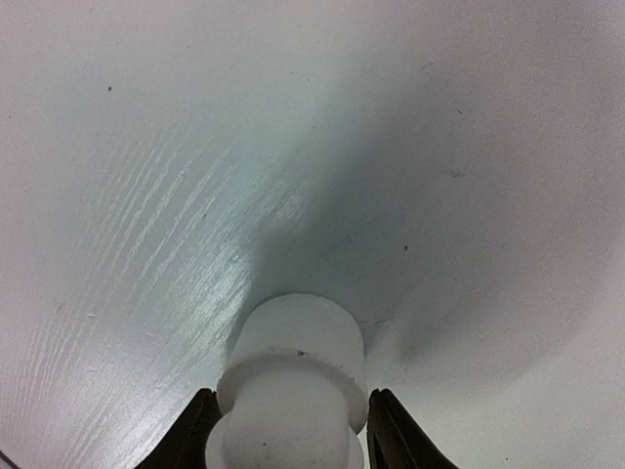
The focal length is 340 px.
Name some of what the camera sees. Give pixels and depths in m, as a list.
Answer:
- small white plastic fitting [293,362]: 0.071 m

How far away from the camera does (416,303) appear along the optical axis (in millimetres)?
93

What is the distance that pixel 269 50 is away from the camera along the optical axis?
77mm

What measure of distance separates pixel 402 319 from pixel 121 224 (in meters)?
0.09

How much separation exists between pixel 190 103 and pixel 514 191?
0.09m

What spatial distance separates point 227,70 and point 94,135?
0.153 feet

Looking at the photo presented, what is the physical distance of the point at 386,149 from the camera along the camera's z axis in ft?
0.27

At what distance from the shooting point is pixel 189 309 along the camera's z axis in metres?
0.10

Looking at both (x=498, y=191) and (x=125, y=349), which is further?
(x=125, y=349)

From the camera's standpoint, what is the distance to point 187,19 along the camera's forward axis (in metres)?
0.08

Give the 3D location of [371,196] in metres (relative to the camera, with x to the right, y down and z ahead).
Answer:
(0.017, -0.010, 0.086)

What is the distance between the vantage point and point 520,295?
90mm

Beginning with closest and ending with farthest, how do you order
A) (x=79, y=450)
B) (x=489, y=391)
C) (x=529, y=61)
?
1. (x=529, y=61)
2. (x=489, y=391)
3. (x=79, y=450)

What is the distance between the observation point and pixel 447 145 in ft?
0.26

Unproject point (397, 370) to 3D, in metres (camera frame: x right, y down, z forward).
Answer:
(0.030, 0.044, 0.101)

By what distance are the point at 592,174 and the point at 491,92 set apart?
0.04m

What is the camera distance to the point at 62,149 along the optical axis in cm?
8.9

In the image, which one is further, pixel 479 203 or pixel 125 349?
pixel 125 349
